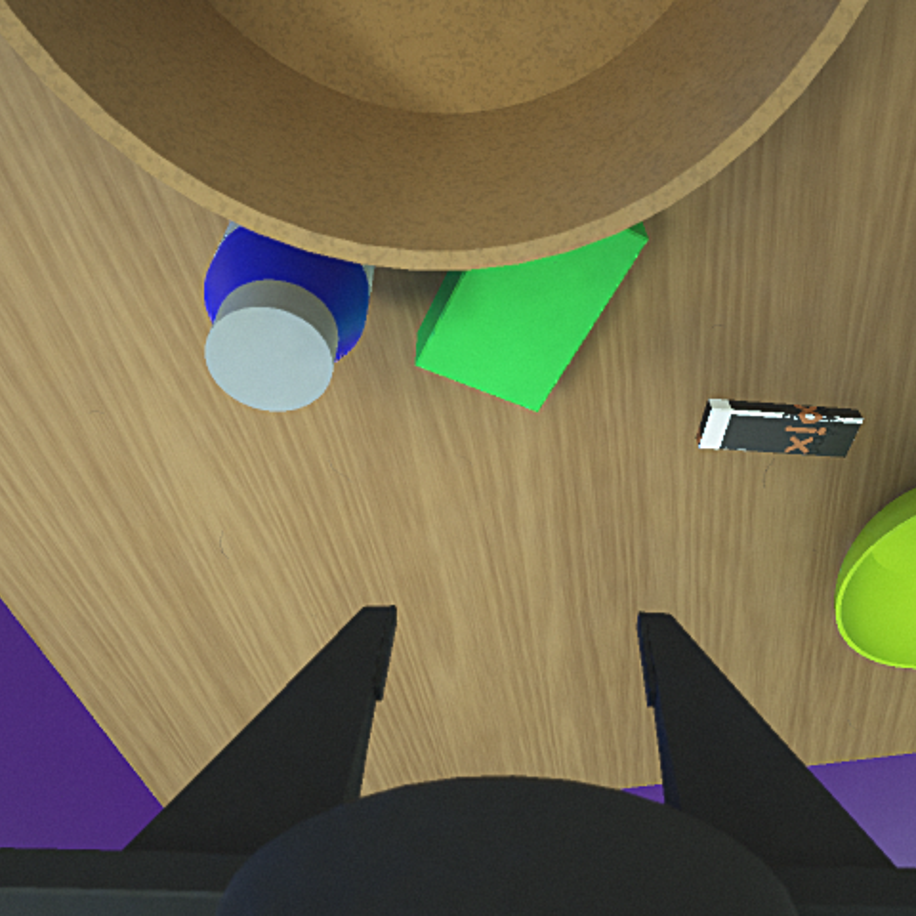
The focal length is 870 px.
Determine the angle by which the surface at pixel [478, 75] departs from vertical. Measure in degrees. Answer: About 90 deg
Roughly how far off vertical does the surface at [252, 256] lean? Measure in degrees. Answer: About 25 deg
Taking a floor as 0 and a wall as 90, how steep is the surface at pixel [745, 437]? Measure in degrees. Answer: About 0 deg
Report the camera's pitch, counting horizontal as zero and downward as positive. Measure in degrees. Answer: About 50 deg
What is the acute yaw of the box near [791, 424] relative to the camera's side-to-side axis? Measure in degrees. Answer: About 5 deg
